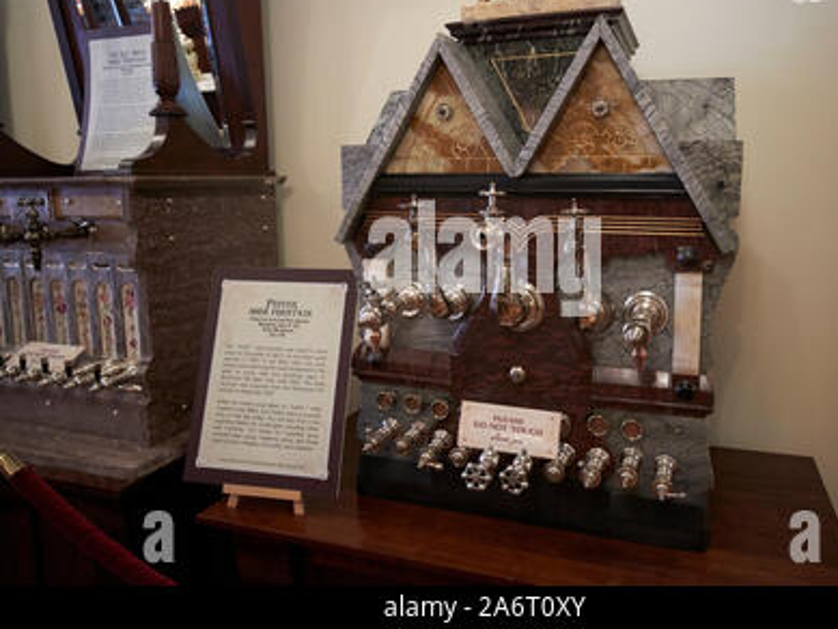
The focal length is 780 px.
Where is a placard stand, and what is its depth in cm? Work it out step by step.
Pixel: (263, 496)
Opposite edges: (222, 490), (304, 502)
Apparent size = sqrt((304 - 222)**2 + (502 - 490)**2) = 83 px
Actual size ~ 12.6 cm
Distance = focal length * actual size / apparent size = 780 * 12.6 / 83 = 118.4 cm
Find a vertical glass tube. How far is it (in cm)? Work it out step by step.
Pixel: (132, 322)
Opposite edges: (128, 285), (134, 360)
Apparent size = sqrt((134 - 128)**2 + (360 - 285)**2) = 75 px
Actual size ~ 13.3 cm
Distance = focal length * actual size / apparent size = 780 * 13.3 / 75 = 138.3 cm
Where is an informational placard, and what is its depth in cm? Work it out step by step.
Pixel: (274, 382)
Opposite edges: (257, 485), (294, 272)
Apparent size = sqrt((294 - 257)**2 + (485 - 272)**2) = 216 px
Actual size ~ 32.7 cm
Distance = focal length * actual size / apparent size = 780 * 32.7 / 216 = 118.1 cm
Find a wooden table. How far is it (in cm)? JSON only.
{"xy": [535, 552], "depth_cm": 106.6}
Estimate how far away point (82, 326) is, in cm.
141.6
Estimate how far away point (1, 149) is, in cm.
157.5
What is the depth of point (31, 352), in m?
1.44
